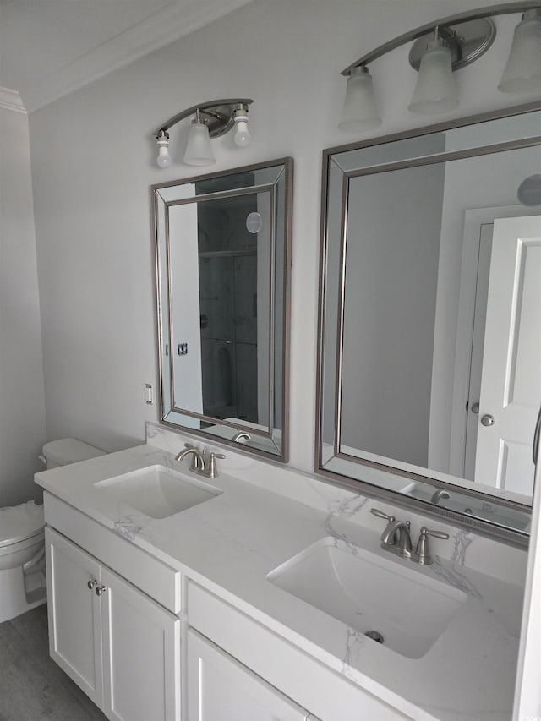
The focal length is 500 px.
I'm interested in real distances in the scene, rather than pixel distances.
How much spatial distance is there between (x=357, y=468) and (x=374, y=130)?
38.9 inches

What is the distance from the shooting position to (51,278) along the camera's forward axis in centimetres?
282

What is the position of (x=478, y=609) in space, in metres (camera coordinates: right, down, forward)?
(0.48, 0.57, 1.14)

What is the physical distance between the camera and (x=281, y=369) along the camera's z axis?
171 centimetres

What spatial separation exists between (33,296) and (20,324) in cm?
18

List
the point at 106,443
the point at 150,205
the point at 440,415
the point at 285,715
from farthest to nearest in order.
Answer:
the point at 106,443, the point at 150,205, the point at 440,415, the point at 285,715

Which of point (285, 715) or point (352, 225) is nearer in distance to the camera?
point (285, 715)

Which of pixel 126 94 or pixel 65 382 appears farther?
pixel 65 382

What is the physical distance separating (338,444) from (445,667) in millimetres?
710

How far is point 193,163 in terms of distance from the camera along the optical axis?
5.90ft

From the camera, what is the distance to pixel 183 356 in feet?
6.87

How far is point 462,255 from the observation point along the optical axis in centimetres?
126

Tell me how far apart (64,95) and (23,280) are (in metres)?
1.02

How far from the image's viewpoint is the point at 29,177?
9.28 feet

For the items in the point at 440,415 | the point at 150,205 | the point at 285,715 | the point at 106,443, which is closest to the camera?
the point at 285,715

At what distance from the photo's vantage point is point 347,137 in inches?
57.7

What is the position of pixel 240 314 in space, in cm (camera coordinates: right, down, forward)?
(-11, -17, 182)

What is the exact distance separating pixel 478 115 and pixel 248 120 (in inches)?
31.1

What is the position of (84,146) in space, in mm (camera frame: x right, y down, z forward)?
(-900, -1037, 2418)

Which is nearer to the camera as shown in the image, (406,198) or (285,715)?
(285,715)

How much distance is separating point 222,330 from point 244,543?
0.81m

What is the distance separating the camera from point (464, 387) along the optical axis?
130 cm

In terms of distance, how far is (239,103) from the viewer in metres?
1.66
